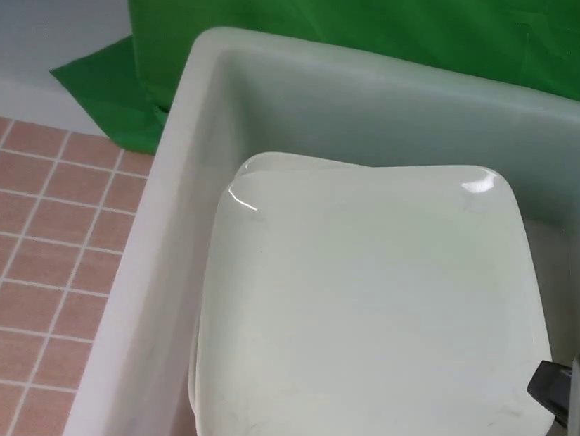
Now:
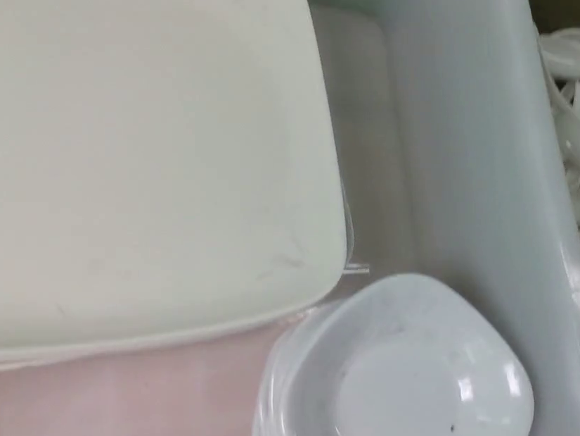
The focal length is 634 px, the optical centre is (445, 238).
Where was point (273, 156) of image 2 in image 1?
[480, 327]
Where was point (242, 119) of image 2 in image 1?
[462, 299]
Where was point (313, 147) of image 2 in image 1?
[509, 323]
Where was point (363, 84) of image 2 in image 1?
[550, 278]
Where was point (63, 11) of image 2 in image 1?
[362, 223]
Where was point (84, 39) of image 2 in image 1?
[371, 240]
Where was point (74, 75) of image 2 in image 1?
[363, 263]
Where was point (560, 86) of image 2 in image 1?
out of view
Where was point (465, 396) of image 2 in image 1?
out of view
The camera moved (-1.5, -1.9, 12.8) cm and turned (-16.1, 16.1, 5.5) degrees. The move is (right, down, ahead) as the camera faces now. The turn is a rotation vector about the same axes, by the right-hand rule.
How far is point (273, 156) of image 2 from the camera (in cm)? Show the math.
Same point in image 1: (480, 327)
Lens distortion: small
Corrected for the turn = (480, 327) rotated by (16.1, -16.1, -5.5) degrees = (298, 152)
Shift in x = 298 - 273 = 25 px
Pixels from centre = 298 - 445 = -147 px
Depth = (focal length · move right - pixels from centre · move ahead) / shift = (634 · (-1.5) - (-147) · 12.8) / 25 = (-951 - (-1881.6)) / 25 = 930.6 / 25 = 37.2 cm
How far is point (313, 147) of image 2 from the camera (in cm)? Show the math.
Same point in image 1: (509, 323)
Lens distortion: small
Corrected for the turn = (509, 323) rotated by (16.1, -16.1, -5.5) degrees = (328, 145)
Shift in x = 328 - 313 = 15 px
Pixels from centre = 328 - 445 = -117 px
Depth = (focal length · move right - pixels from centre · move ahead) / shift = (634 · (-1.5) - (-117) · 12.8) / 15 = (-951 - (-1497.6)) / 15 = 546.6 / 15 = 36.4 cm
